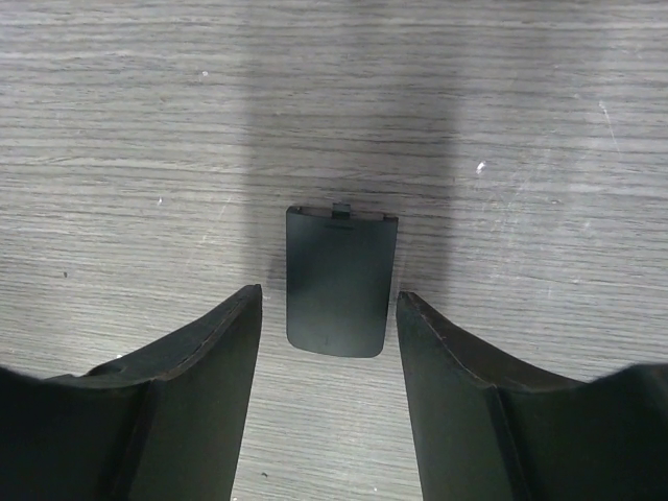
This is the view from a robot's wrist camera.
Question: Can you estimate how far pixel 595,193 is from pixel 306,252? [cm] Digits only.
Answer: 9.4

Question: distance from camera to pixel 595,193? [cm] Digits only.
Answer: 12.5

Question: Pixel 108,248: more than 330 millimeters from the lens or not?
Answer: No

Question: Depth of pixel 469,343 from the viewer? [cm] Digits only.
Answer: 9.4

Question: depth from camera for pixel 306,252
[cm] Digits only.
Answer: 14.1

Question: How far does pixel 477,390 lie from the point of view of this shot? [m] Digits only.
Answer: 0.066

